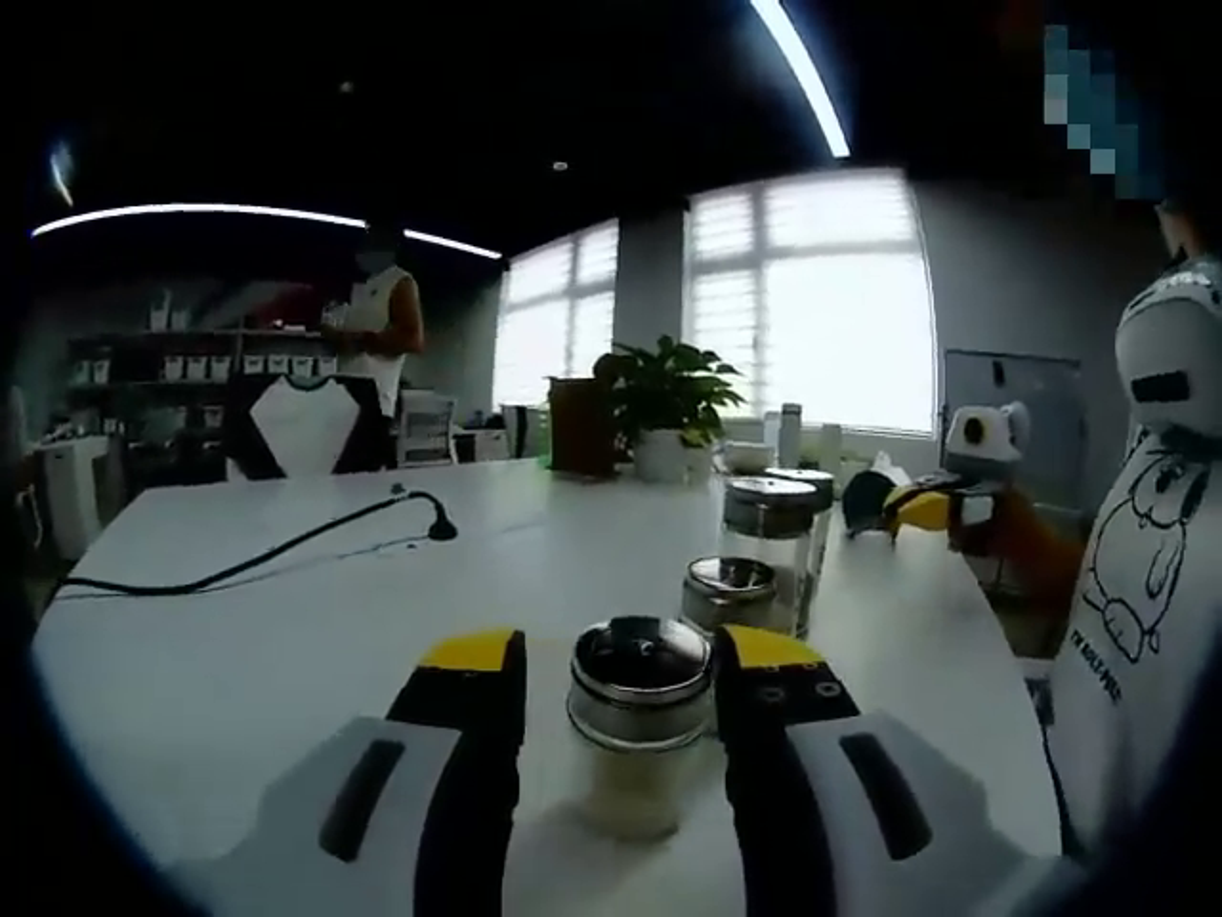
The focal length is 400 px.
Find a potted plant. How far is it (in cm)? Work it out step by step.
Pixel: (669, 392)
Edges: (657, 350), (702, 468)
Size in the image = √((702 - 657)² + (468 - 350)²) = 126 px
Actual size ≈ 32.7 cm
Distance = focal length · actual size / size in the image = 400 · 32.7 / 126 = 103.8 cm
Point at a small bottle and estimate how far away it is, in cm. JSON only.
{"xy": [791, 411], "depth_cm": 113.5}
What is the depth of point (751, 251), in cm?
245.7
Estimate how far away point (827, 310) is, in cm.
216.8
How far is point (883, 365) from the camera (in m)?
1.979
